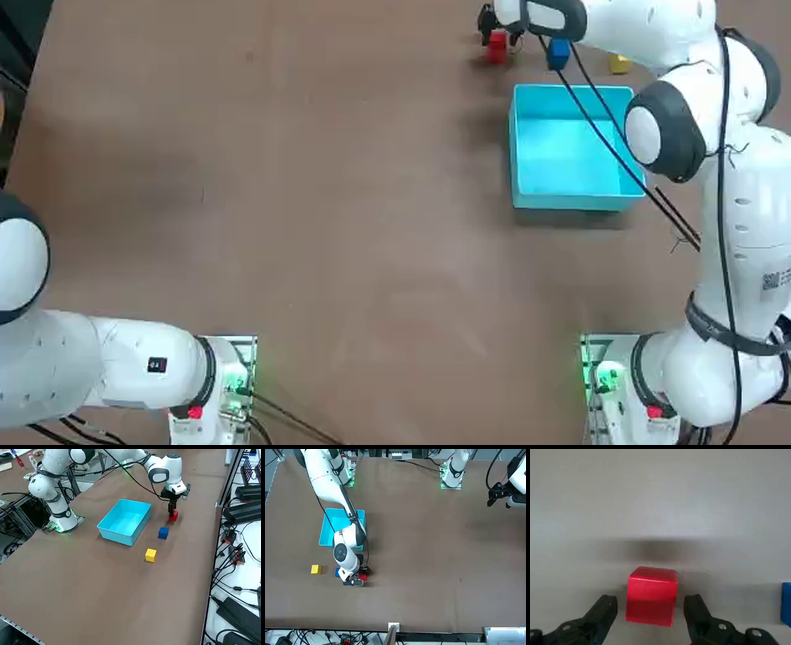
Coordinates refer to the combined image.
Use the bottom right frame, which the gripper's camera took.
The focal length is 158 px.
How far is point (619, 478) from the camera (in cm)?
19.7
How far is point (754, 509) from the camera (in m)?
0.191
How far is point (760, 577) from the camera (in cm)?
19.6
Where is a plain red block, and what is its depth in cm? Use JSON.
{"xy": [651, 595], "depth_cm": 15.5}
